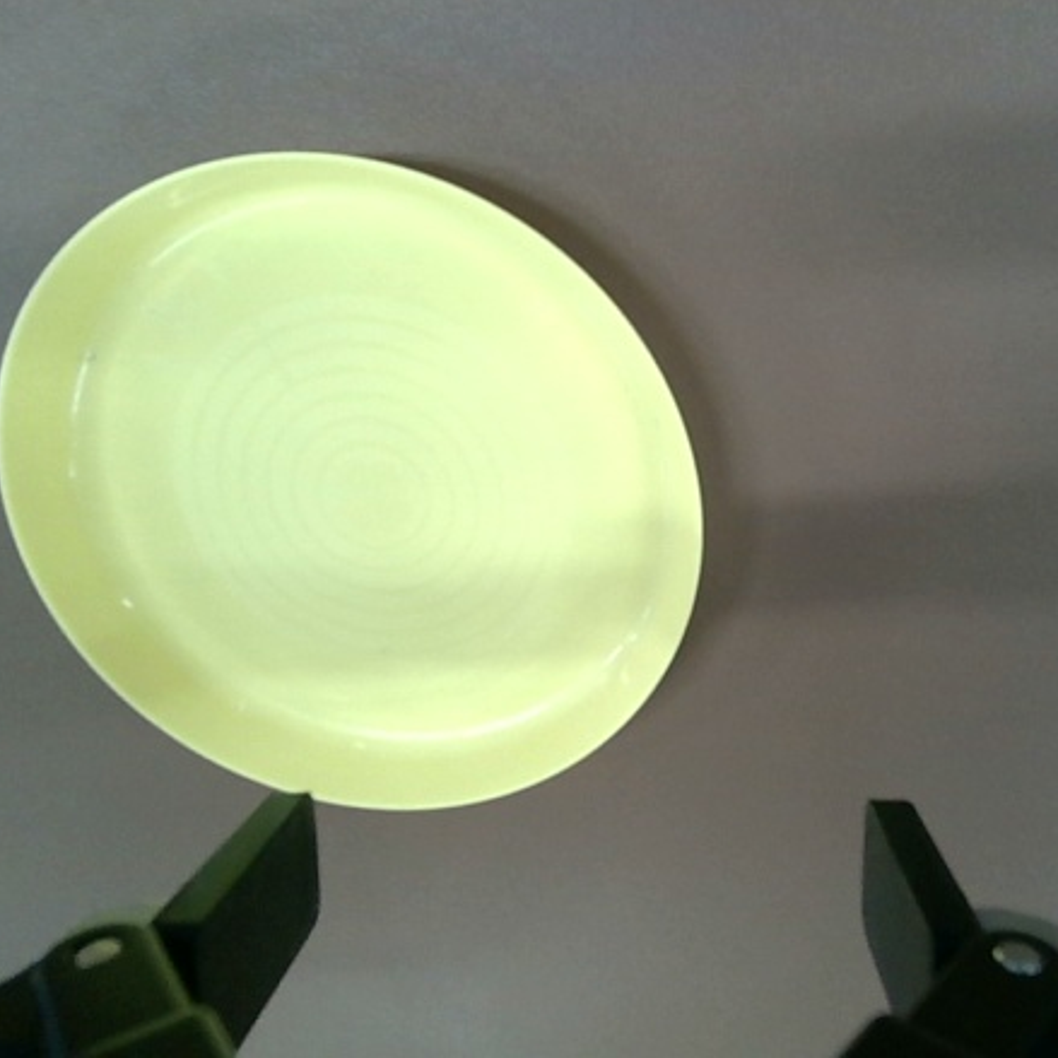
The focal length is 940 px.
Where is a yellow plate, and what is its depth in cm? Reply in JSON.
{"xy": [348, 473], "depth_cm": 25.1}
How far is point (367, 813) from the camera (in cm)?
30.0
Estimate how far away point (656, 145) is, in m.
0.218
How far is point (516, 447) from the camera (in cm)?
24.4
